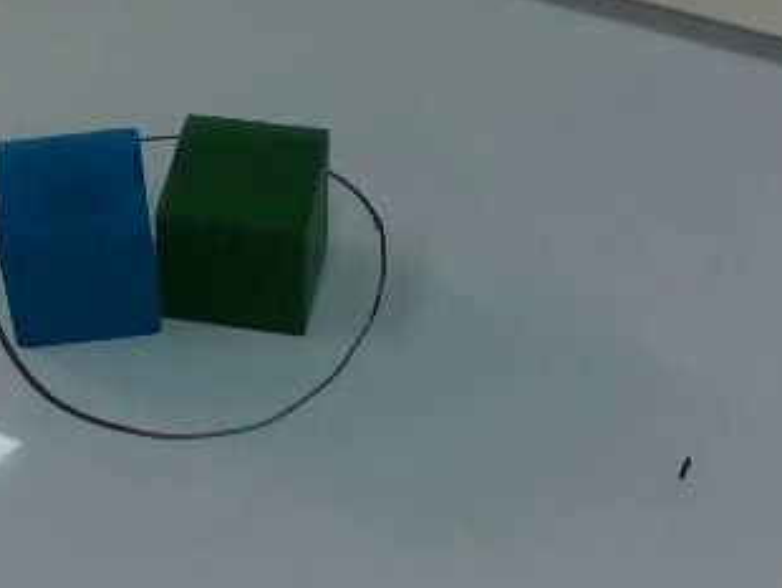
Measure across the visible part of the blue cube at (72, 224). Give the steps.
Real size ≈ 6.7 cm
Edge pixels: (62, 137), (86, 340)
Apparent size = √((86 − 62)² + (340 − 137)²) = 204 px
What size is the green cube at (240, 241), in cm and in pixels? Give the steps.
Real size ≈ 6.7 cm
Edge pixels: (231, 325), (253, 121)
Apparent size = √((253 − 231)² + (325 − 121)²) = 205 px
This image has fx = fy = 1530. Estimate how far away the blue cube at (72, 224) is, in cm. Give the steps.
Distance = focal length × real size ÷ apparent size = 1530 × 6.7 ÷ 204 = 50.2 cm
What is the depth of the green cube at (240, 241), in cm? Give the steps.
Distance = focal length × real size ÷ apparent size = 1530 × 6.7 ÷ 205 = 50.0 cm
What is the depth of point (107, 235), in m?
0.477
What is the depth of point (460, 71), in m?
0.606
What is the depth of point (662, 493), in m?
0.468
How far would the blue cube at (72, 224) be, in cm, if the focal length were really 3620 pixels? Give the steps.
Distance = focal length × real size ÷ apparent size = 3620 × 6.7 ÷ 204 = 118.9 cm
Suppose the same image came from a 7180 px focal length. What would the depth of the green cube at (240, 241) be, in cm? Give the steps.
Distance = focal length × real size ÷ apparent size = 7180 × 6.7 ÷ 205 = 234.7 cm
